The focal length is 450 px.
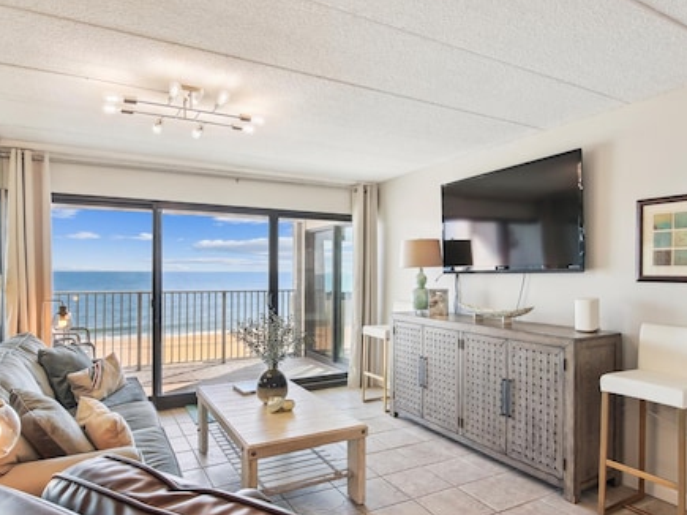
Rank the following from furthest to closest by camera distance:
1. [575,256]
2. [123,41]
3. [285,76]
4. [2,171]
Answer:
[2,171] > [575,256] > [285,76] > [123,41]

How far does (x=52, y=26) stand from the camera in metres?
1.93

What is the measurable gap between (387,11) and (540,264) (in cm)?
210

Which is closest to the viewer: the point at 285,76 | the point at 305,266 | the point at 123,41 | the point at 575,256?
the point at 123,41

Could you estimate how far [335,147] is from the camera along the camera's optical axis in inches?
149

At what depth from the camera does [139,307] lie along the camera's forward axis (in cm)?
512

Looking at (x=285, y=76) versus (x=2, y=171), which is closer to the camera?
(x=285, y=76)

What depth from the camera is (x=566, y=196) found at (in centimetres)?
307

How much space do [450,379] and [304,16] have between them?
8.55 ft

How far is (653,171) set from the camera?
9.01 ft

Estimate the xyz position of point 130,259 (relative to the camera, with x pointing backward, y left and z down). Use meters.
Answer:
(-5.18, 2.51, 0.04)

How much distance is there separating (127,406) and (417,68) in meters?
2.64

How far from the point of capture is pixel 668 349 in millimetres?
2484

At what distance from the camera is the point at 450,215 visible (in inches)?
158

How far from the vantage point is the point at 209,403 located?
2843 millimetres

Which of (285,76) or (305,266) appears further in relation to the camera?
(305,266)

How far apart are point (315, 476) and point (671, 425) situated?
82.0 inches

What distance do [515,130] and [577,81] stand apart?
825 mm

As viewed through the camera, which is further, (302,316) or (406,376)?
(302,316)

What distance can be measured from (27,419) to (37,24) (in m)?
1.61

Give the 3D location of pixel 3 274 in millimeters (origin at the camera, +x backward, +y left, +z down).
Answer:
(-3427, 2670, 134)

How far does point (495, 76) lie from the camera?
2472mm

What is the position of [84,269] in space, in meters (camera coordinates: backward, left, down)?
(-5.59, 3.30, 0.16)
